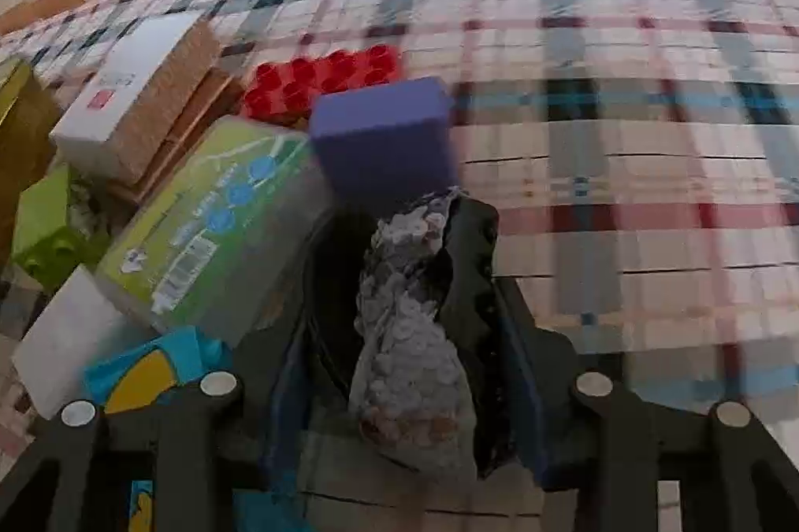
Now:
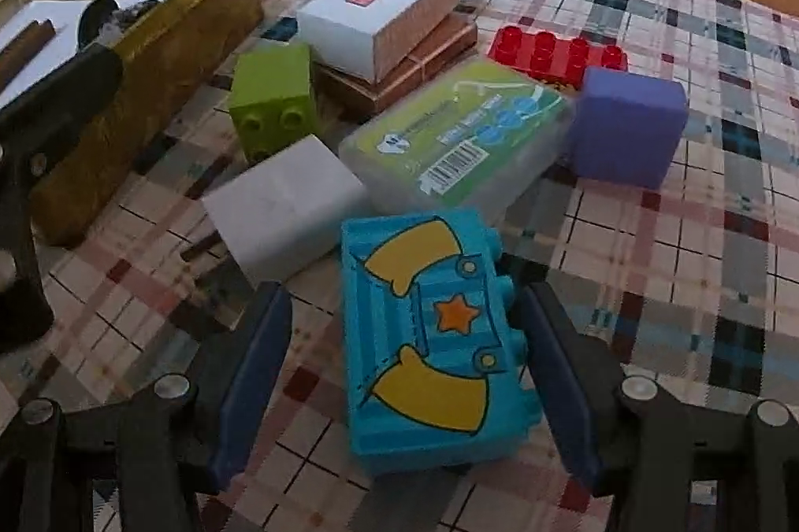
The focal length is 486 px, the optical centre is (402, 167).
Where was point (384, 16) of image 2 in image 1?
[117, 113]
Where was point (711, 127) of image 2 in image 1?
[529, 95]
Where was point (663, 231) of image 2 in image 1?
hidden
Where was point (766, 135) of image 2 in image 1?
[608, 80]
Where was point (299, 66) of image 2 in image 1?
[60, 193]
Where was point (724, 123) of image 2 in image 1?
[548, 84]
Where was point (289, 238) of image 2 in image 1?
[73, 381]
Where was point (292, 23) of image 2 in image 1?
hidden
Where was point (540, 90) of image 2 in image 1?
[282, 140]
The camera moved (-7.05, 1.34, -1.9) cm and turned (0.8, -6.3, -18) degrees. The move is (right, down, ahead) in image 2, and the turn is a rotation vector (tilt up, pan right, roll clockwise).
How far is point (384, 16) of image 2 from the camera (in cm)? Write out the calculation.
Match in image 1: (117, 113)
Lens distortion: too large to triangulate
Depth ≈ 18.7 cm
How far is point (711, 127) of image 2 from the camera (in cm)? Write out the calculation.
Match in image 1: (529, 95)
Lens distortion: too large to triangulate
Depth ≈ 19.4 cm
